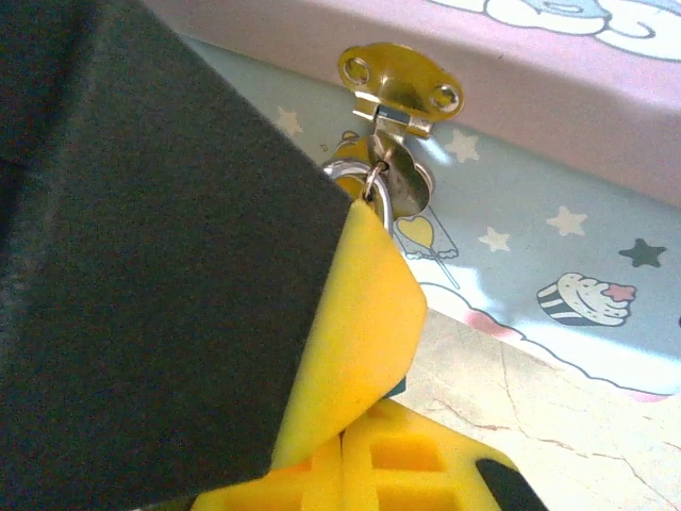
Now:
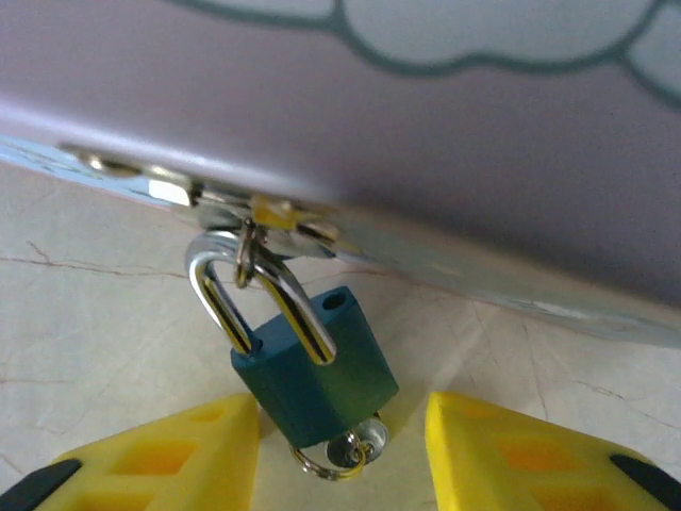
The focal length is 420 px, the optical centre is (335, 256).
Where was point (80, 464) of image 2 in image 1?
on the gripper
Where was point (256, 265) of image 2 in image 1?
moved
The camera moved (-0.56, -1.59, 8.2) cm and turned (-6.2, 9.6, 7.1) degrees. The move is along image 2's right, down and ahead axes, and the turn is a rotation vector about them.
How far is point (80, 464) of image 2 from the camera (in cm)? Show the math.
In image 1: it moves with the camera, so can't triangulate
Estimated depth ~ 6.4 cm
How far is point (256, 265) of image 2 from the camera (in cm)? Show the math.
In image 1: it moved, so can't triangulate
Estimated depth ~ 6.2 cm
